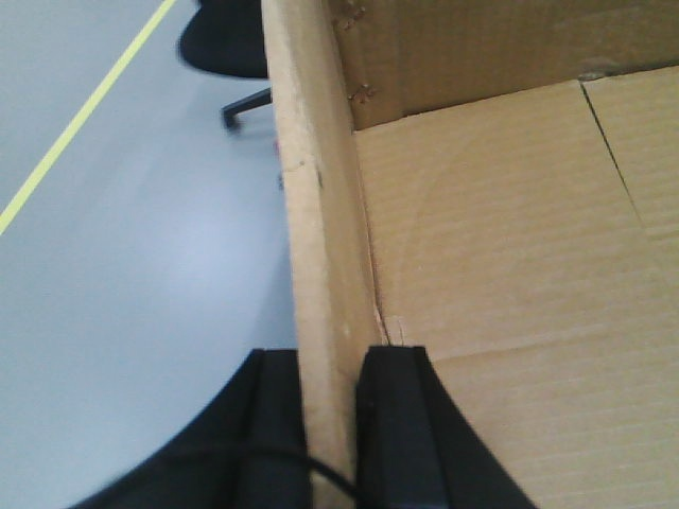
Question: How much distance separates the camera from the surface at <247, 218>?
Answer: 1492 mm

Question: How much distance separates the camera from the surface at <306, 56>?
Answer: 172 mm

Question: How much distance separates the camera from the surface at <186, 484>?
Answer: 68 mm

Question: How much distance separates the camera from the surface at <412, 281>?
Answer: 303 mm

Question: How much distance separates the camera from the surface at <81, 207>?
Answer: 1603 mm

